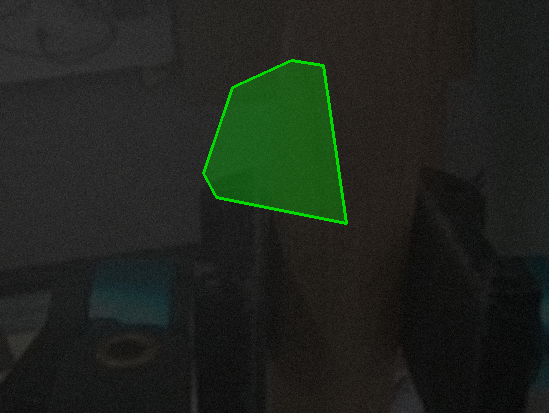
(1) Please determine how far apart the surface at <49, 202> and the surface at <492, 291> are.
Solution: 1619 mm.
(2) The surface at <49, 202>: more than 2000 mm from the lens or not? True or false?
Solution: False.
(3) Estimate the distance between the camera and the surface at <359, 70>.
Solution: 80 mm.
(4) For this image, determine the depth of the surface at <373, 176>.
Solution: 85 mm.
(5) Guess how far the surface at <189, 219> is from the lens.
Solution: 1555 mm.
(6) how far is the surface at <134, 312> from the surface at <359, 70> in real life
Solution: 35 mm.
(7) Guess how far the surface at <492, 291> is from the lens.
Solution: 76 mm.
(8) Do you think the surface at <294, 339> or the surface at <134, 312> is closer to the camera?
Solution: The surface at <134, 312>.
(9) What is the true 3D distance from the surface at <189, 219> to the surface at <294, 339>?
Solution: 1466 mm.
